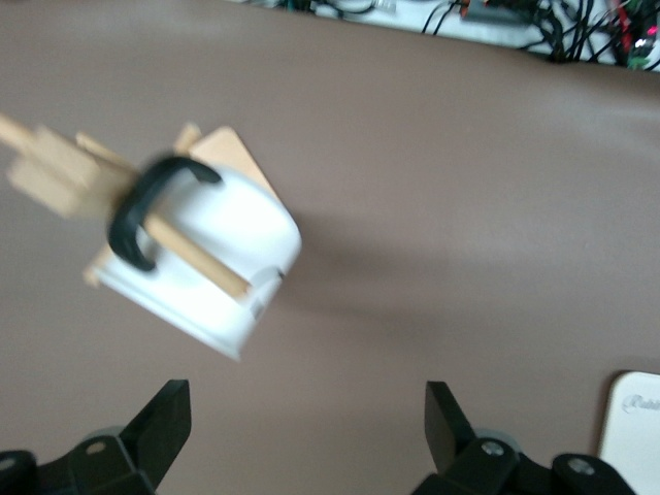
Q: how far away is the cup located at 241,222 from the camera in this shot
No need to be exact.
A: It's about 22 cm away.
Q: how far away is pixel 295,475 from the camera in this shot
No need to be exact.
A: It's about 51 cm away.
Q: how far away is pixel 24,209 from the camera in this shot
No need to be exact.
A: It's about 47 cm away.
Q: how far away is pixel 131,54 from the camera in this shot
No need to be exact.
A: It's about 47 cm away.
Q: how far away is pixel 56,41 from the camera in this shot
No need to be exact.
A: It's about 46 cm away.
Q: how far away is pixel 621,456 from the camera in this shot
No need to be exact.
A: It's about 56 cm away.
